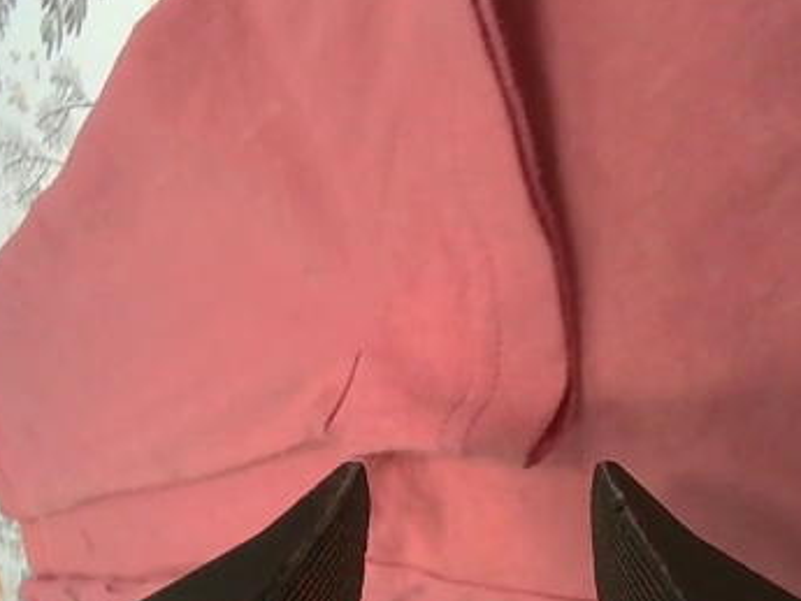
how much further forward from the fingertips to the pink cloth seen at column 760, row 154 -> I'd say 0.032m.
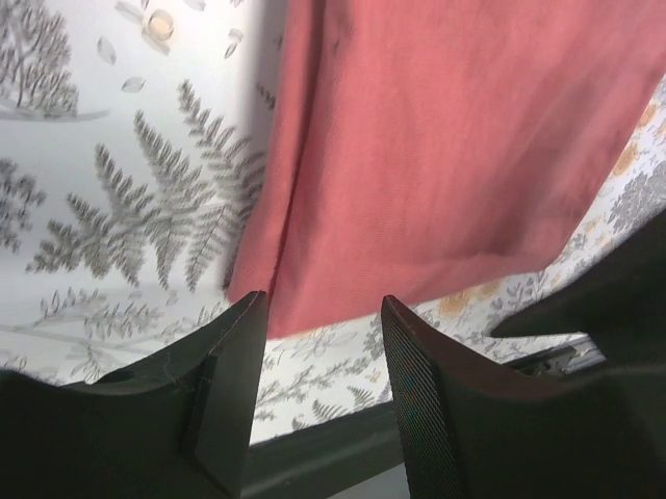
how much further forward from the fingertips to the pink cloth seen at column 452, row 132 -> I'd say 0.086m.
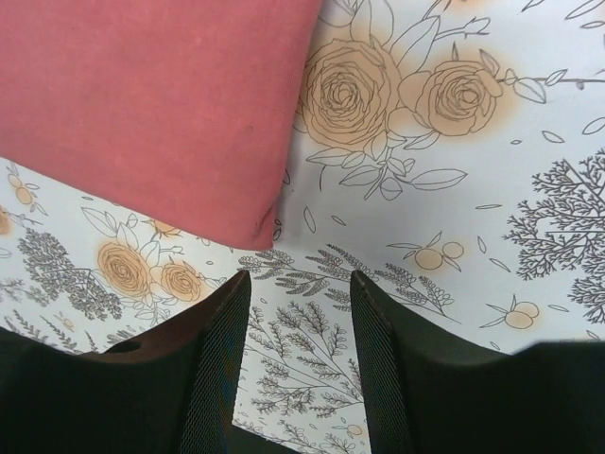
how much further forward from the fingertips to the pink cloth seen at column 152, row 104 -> I'd say 0.062m.
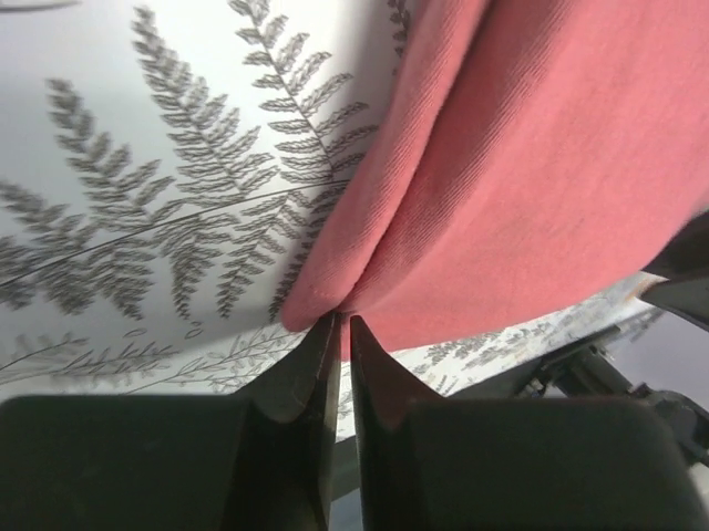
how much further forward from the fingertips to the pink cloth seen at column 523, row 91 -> I'd say 0.006m.
